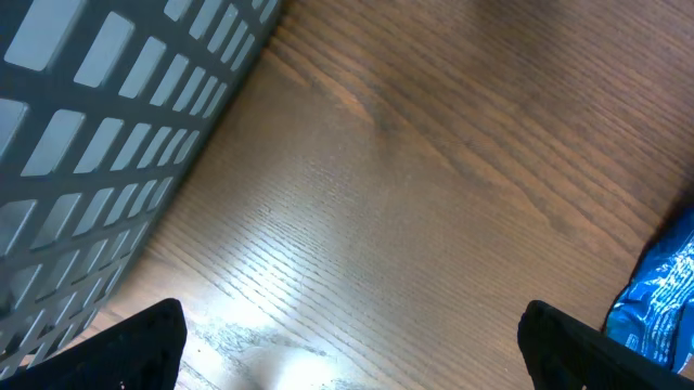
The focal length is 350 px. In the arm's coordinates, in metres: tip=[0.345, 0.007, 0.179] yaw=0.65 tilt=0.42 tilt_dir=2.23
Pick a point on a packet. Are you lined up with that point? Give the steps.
Packet: pixel (662, 303)
Going straight down, the gripper lands at: (349, 228)
Offset right in the image ≈ 0.244 m
Offset up in the image ≈ -0.054 m
Image right, in the arm's axes = (cos(yaw), sin(yaw)) = (cos(0.65), sin(0.65)) = (0.796, 0.605)
Image up, in the arm's axes = (-sin(yaw), cos(yaw)) = (-0.605, 0.796)
Move = offset right · image right + offset up · image up = 0.244 · (0.796, 0.605) + (-0.054) · (-0.605, 0.796) = (0.227, 0.105) m
Goal = tip + move = (0.345, 0.007) + (0.227, 0.105) = (0.572, 0.112) m
Distance to move = √(0.227² + 0.105²) = 0.250 m
Lined up (within 0.02 m)? 0.250 ≥ 0.02, so no
